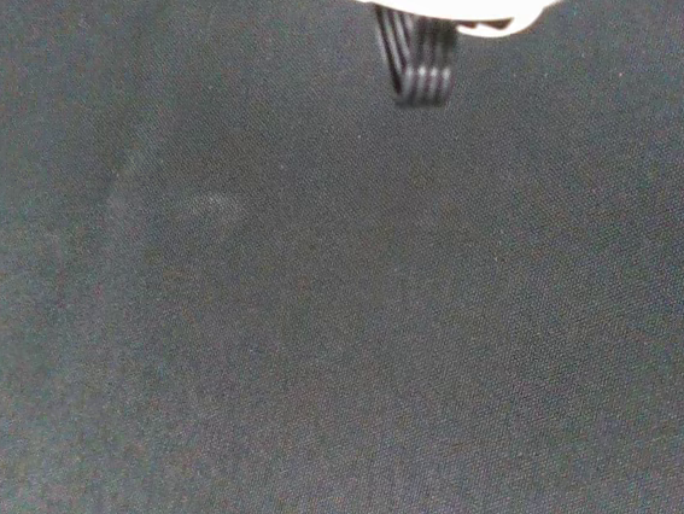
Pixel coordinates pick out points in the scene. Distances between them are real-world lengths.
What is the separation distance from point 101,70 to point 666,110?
0.156 metres

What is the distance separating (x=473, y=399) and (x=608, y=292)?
4.3 centimetres

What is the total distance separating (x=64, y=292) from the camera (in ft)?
0.697

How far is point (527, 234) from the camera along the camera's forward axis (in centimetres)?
18.8

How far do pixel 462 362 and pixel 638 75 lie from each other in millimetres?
86

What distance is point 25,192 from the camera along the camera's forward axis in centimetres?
21.8

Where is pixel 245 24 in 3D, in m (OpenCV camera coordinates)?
(-0.027, -0.066, 0.209)

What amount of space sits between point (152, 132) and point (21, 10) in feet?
0.192

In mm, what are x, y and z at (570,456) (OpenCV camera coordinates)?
(56, 49, 181)

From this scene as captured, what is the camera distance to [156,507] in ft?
0.658

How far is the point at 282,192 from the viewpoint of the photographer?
20.2 cm

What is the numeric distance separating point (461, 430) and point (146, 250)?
9.9 cm

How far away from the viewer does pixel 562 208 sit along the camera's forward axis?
0.613ft

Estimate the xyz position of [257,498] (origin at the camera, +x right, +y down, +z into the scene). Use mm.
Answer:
(-22, 63, 195)

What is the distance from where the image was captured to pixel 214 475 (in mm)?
198

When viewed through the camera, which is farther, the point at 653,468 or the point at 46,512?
the point at 46,512

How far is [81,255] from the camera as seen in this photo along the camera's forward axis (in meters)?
0.212

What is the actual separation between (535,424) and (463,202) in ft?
0.193

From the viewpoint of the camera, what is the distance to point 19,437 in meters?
0.211

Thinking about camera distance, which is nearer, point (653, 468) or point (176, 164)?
point (653, 468)
